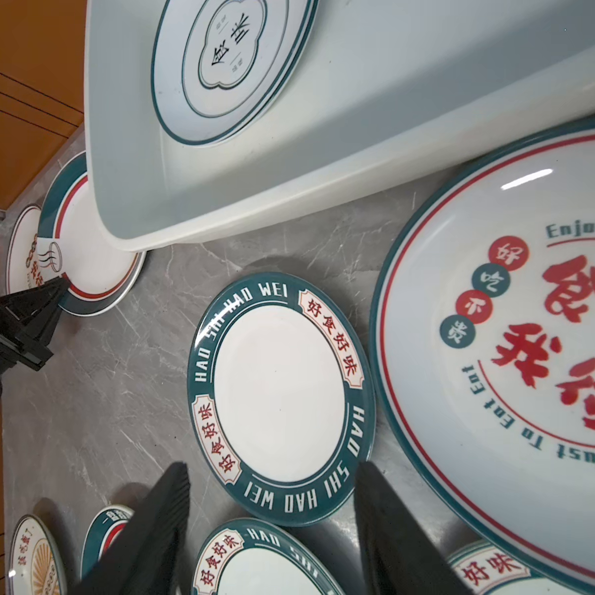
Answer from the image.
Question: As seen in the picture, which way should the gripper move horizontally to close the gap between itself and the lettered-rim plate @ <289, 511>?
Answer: right

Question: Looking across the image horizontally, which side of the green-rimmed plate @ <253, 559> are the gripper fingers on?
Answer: right

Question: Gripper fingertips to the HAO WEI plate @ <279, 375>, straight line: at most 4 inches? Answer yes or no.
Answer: no

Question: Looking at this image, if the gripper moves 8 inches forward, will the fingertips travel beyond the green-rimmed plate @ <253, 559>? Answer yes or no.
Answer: yes

